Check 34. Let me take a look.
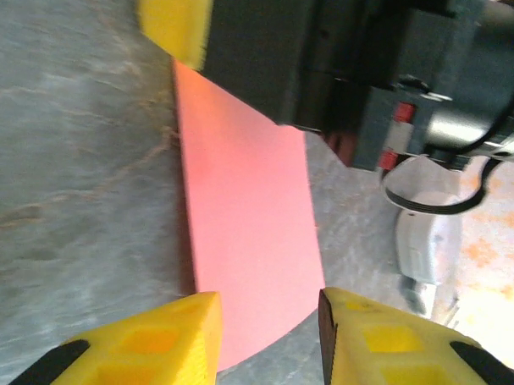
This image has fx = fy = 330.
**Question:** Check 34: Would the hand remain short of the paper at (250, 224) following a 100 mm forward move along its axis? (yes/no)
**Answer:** No.

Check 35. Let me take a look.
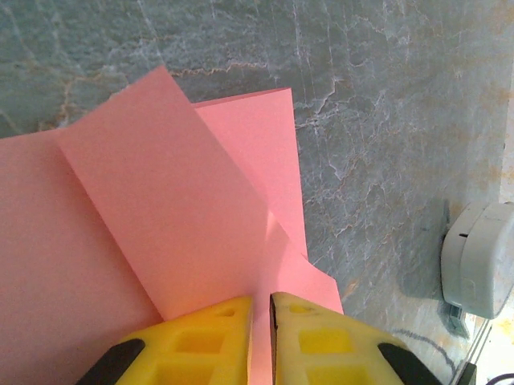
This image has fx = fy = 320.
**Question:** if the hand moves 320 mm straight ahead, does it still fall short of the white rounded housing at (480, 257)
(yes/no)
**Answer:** No.

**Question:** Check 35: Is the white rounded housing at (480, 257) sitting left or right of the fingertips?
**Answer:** Right.

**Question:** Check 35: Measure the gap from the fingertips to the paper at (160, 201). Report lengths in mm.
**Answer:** Roughly 46 mm.

